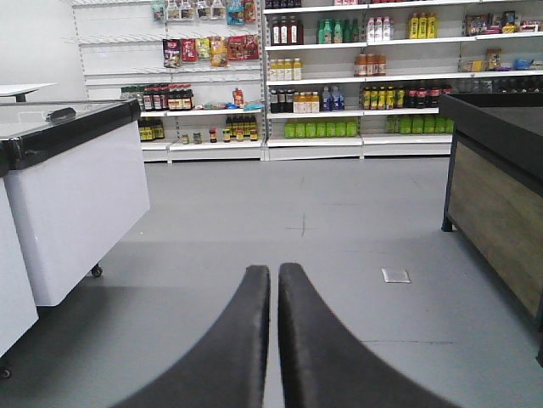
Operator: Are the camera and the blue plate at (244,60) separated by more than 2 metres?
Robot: Not found
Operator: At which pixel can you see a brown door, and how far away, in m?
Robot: Not in frame
Operator: Which sits in front relative to the camera, the spot at pixel (233,272) or the spot at pixel (204,311)?
Robot: spot at pixel (204,311)
Operator: How far into the scene is the store shelves at (356,84), counting from the camera? (in m)
Robot: 3.95
